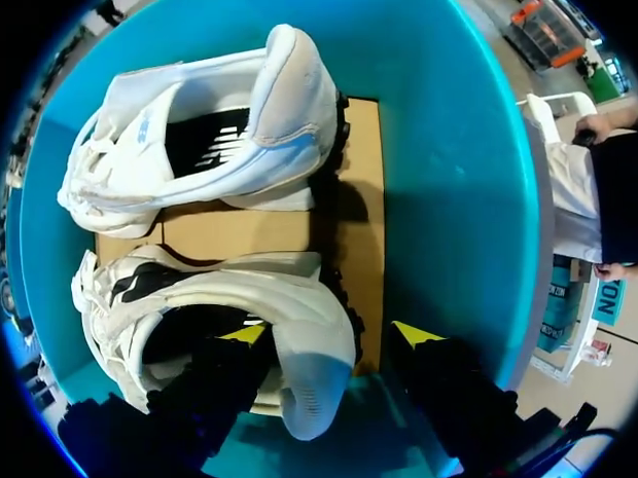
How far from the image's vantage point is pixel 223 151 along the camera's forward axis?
0.13 meters

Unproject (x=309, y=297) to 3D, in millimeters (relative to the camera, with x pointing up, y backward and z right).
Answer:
(-26, -94, -5)

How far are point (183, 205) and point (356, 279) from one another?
0.558ft

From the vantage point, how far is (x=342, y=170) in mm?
173

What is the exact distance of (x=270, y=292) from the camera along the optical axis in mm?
89

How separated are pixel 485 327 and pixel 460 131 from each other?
0.08 metres

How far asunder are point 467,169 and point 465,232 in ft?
0.09

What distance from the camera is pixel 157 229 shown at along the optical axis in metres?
0.17

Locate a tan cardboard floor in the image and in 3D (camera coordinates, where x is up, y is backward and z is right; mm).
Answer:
(355, 188), at (42, -173, 30)

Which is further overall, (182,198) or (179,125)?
(179,125)

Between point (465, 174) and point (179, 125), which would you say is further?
point (179, 125)

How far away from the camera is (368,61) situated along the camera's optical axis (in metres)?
0.12

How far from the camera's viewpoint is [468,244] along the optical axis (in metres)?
0.07

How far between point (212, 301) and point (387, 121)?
6.86 inches

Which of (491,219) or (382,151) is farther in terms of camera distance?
(382,151)

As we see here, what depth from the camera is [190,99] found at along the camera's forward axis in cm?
10.4

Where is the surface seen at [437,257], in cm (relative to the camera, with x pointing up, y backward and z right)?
(-0.9, -9.6, 5.9)

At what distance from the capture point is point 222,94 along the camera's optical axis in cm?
11.0
